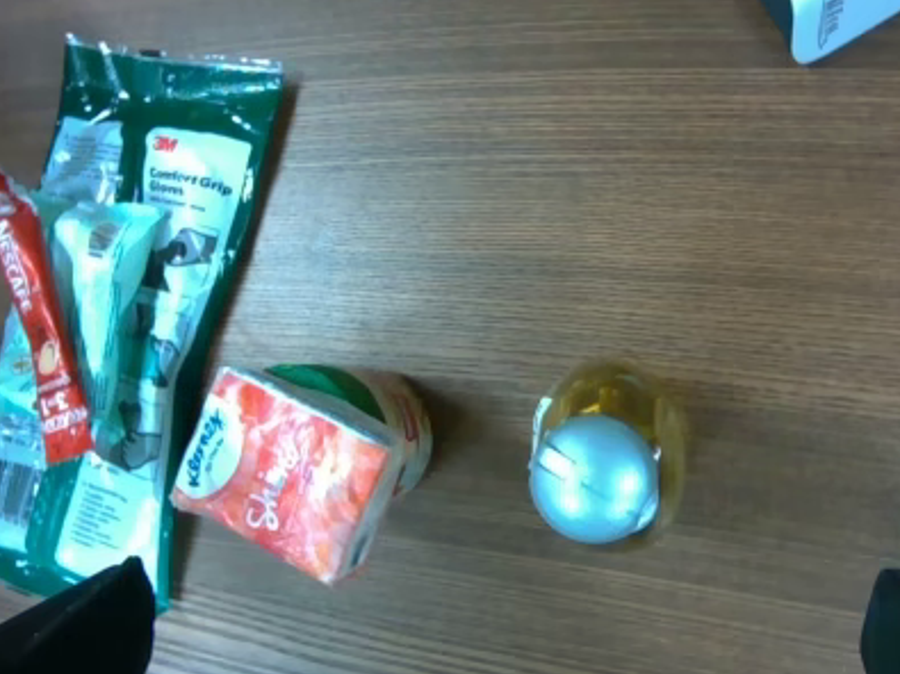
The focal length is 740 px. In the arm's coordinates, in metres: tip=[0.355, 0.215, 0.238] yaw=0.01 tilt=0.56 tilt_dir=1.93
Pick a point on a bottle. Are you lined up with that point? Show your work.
Bottle: pixel (609, 447)
Where the gripper would land: (581, 512)
Error right in the image ≈ 0.006 m
Error up in the image ≈ 0.016 m
Image right, in the arm's axes = (cos(yaw), sin(yaw)) = (cos(0.01), sin(0.01)) = (1.000, 0.010)
Image up, in the arm's axes = (-sin(yaw), cos(yaw)) = (-0.010, 1.000)
Move = error right × image right + error up × image up = 0.006 × (1.000, 0.010) + 0.016 × (-0.010, 1.000) = (0.006, 0.016) m
Target = tip + move = (0.355, 0.215) + (0.006, 0.016) = (0.361, 0.231) m
Distance to move = √(0.006² + 0.016²) = 0.017 m
Lined up (within 0.02 m)? 0.017 < 0.02, so yes
